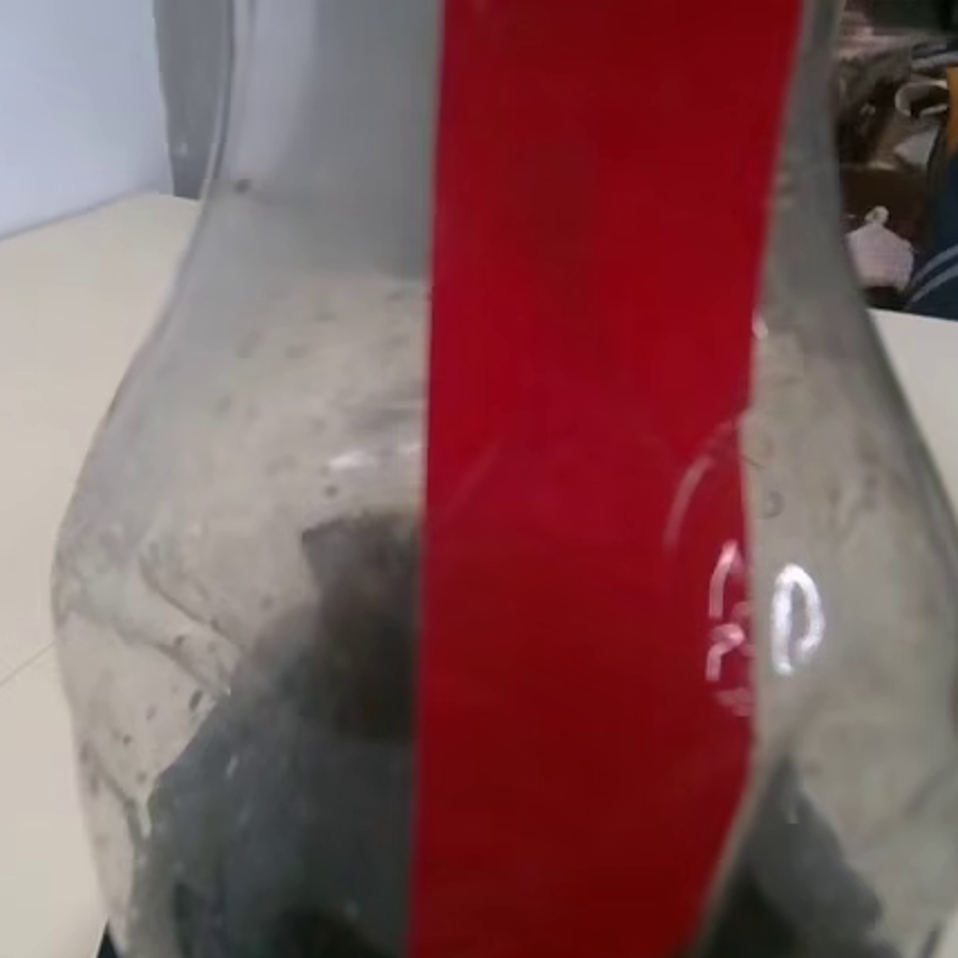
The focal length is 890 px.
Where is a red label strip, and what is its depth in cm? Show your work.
Location: (598, 495)
Edges: (426, 499), (744, 517)
Size in pixels = √((744 - 426)² + (517 - 499)²) = 319 px
True size ≈ 2.5 cm
Distance = focal length · true size / size in pixels = 890 · 2.5 / 319 = 7.0 cm
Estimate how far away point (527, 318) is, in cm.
6.5
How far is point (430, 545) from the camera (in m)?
0.07
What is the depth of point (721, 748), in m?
0.06
